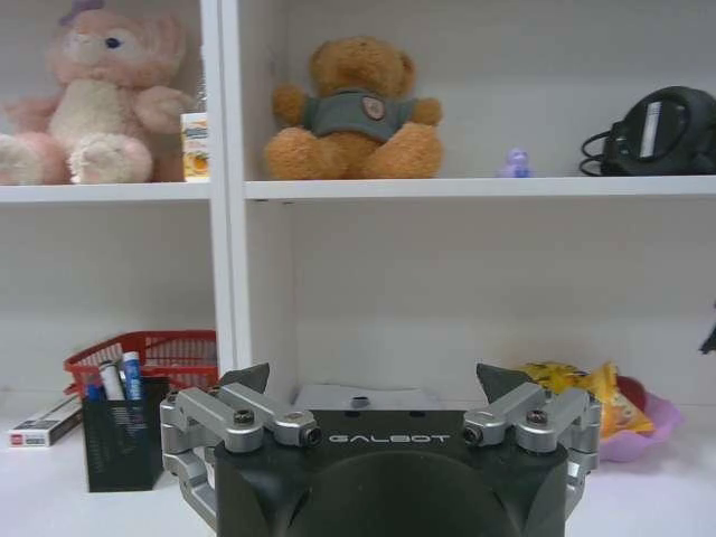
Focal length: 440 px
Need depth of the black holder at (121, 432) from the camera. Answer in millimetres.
487 millimetres.

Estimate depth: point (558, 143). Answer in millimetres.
664 millimetres.

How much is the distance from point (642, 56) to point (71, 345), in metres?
1.034 metres.

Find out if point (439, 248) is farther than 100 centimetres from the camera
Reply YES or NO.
NO.

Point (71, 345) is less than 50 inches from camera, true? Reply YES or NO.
YES.

